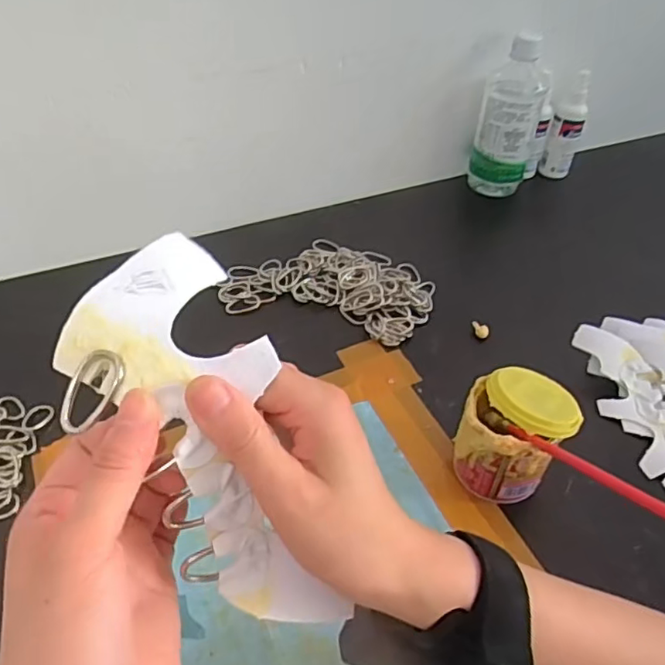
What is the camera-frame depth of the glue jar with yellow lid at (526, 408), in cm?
43.1
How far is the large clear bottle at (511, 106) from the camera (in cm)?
71.0
